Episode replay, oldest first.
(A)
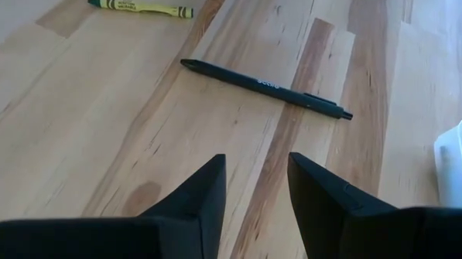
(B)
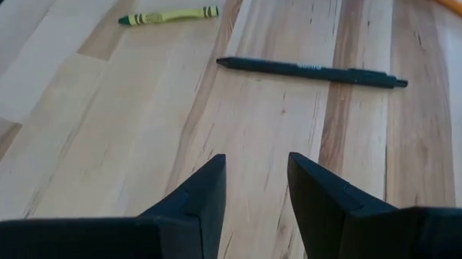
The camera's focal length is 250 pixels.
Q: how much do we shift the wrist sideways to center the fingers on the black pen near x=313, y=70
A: Looks like 52 millimetres to the right.
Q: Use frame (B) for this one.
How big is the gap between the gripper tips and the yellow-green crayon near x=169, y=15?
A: Close to 171 millimetres.
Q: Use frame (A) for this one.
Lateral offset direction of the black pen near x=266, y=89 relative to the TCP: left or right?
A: Pretty sure it's right.
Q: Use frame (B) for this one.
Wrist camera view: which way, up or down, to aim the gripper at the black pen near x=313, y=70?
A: Up, in the image.
